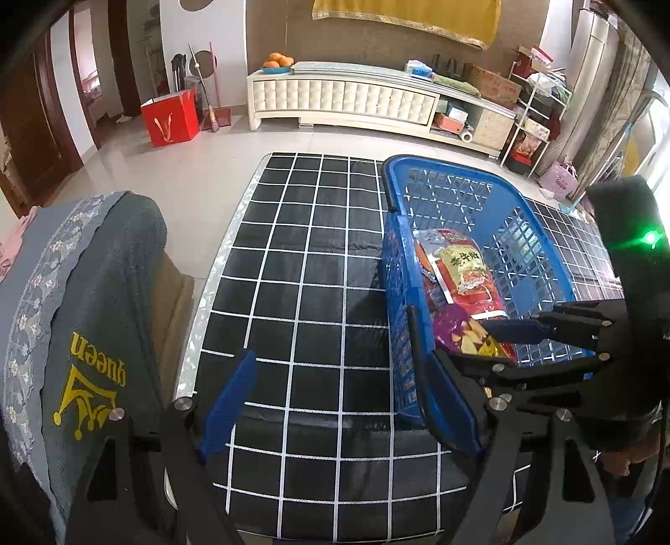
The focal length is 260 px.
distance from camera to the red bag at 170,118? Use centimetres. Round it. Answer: Roughly 114cm.
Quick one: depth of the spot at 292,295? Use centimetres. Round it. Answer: Roughly 29cm.
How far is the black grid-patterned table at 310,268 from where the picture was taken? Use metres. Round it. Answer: Roughly 0.31m.
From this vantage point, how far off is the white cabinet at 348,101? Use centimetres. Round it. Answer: Roughly 125cm.
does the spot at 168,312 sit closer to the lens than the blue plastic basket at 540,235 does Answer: No.
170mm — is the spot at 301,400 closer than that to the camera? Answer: No.
